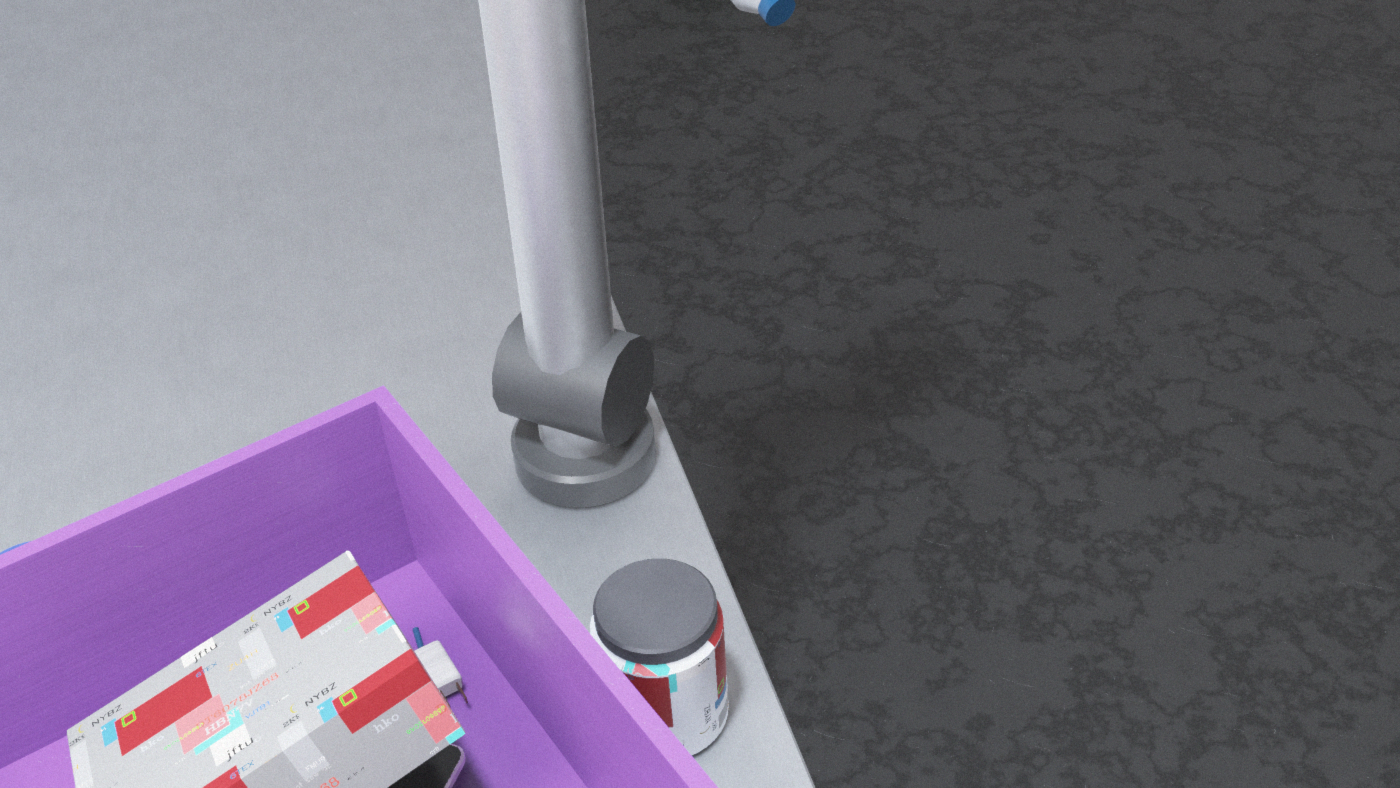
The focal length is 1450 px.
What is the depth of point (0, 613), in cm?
94.1
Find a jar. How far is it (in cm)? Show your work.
Location: (668, 644)
Edges: (618, 569), (727, 701)
Size in pixels = sqrt((727 - 618)^2 + (701 - 569)^2) = 171 px
Physical size: about 11.8 cm
Distance from the camera = focal length * physical size / size in pixels = 1450 * 11.8 / 171 = 100.1 cm
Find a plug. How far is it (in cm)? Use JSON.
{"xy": [441, 669], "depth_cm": 103.0}
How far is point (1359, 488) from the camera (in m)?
2.29
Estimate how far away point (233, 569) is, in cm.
103.5
